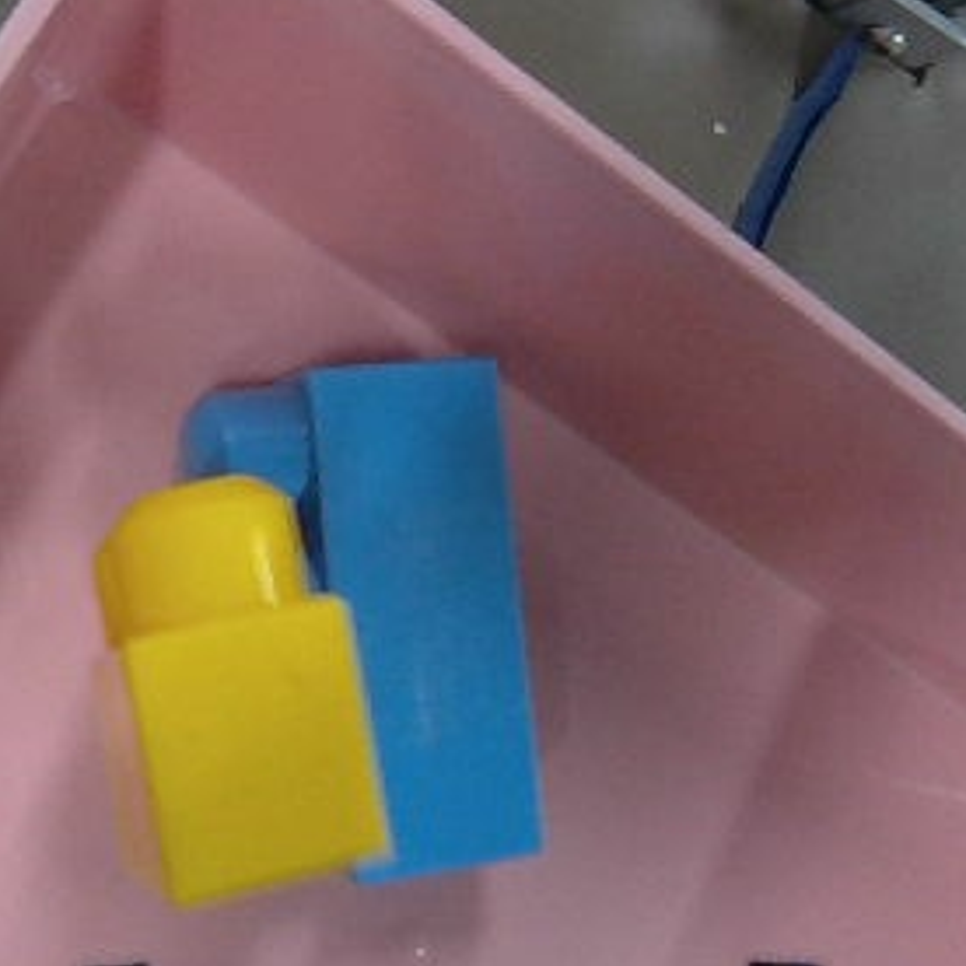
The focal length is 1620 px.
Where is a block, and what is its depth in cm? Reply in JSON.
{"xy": [239, 705], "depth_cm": 25.8}
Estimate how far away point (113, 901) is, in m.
0.32
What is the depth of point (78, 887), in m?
0.32
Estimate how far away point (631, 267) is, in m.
0.26
